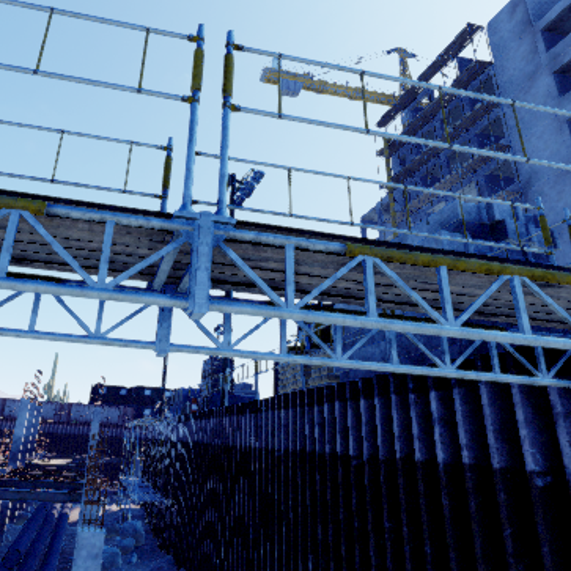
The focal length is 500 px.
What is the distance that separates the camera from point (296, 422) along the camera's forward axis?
12.4 m

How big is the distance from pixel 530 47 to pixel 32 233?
44.5 metres

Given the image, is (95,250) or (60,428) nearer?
(95,250)

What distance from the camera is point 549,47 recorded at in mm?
38368

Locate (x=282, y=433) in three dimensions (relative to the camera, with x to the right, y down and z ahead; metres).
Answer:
(-0.21, 3.42, 12.91)

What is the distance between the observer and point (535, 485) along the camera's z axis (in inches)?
235

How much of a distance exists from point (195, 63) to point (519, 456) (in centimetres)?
556

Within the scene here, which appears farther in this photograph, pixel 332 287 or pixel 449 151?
pixel 449 151

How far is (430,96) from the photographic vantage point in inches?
1968

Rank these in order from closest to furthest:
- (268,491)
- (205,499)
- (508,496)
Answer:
(508,496), (268,491), (205,499)

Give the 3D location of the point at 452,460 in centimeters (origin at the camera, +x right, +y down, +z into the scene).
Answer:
(204, 214, 730)

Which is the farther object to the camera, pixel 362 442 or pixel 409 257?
pixel 362 442

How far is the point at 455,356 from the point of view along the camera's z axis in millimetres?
8323

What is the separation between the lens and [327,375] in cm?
1332

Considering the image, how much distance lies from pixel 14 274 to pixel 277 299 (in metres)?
2.21

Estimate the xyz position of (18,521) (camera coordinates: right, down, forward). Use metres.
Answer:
(-20.80, 17.87, 39.30)

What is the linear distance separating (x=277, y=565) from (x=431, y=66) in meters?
46.9

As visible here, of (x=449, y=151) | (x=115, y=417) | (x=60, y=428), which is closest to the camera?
(x=449, y=151)

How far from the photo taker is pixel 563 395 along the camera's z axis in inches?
225

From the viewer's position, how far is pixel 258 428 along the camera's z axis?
14667 millimetres

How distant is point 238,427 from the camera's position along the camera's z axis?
55.4 ft

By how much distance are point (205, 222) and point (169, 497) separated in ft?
91.9

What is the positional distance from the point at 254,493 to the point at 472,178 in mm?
36559
